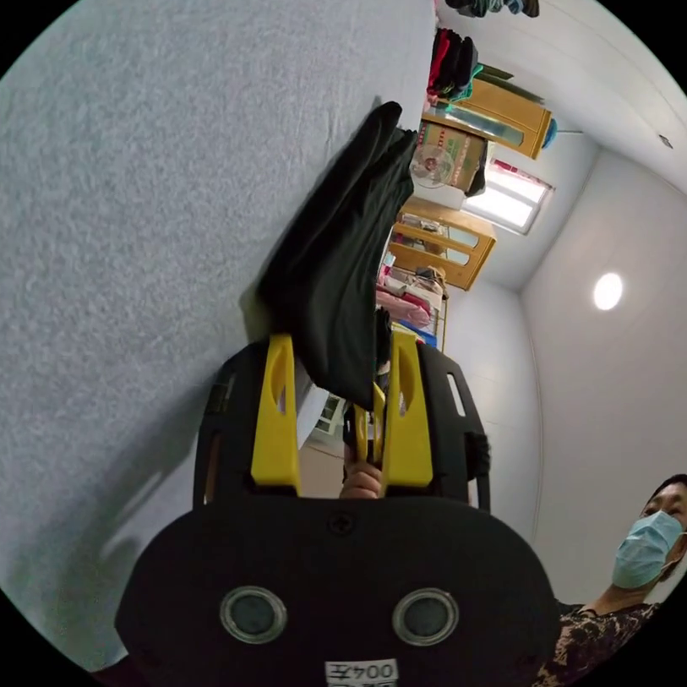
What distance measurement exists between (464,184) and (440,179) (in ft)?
1.14

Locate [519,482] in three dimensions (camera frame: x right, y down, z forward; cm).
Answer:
(184.8, 146.5, 184.4)

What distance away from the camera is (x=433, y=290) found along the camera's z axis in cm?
275.3

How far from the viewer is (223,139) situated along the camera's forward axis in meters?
0.08

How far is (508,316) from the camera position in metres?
3.21

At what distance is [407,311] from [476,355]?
1.16 meters

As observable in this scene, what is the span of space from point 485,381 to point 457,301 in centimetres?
130.7

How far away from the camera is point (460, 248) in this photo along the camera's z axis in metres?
2.97

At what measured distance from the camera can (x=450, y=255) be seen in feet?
11.10

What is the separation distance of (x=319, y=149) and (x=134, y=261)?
0.577 ft

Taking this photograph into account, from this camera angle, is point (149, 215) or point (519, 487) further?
point (519, 487)

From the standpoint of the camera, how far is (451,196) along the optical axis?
267.3cm

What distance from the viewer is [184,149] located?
0.211 feet

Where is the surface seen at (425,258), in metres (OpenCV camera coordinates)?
(1.232, -1.275, 3.312)

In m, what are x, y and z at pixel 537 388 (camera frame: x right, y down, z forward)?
(2.547, 0.600, 2.493)

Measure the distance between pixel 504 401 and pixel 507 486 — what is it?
3.190 ft

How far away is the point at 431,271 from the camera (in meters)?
2.87

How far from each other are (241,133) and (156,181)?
5.5cm

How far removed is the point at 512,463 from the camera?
1967 mm
